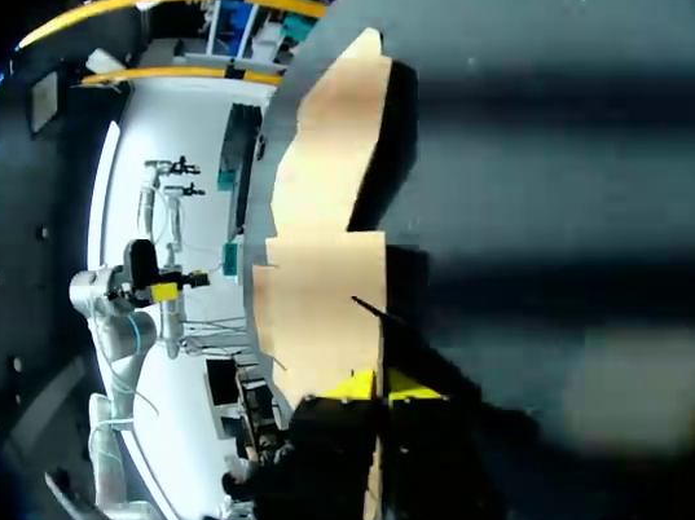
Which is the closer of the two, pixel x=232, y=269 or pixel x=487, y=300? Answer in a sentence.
Comparing pixel x=232, y=269 with pixel x=487, y=300, the nearer to the camera is pixel x=487, y=300.

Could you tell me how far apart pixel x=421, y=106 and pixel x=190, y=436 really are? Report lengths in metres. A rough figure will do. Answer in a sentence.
From pixel x=421, y=106 to pixel x=190, y=436 it is 4.09 metres.

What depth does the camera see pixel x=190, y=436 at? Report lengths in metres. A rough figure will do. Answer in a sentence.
The scene depth at pixel x=190, y=436 is 2.60 metres.

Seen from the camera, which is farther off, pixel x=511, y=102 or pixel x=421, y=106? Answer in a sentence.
In terms of distance to the camera, between pixel x=511, y=102 and pixel x=421, y=106 the larger belongs to pixel x=421, y=106.

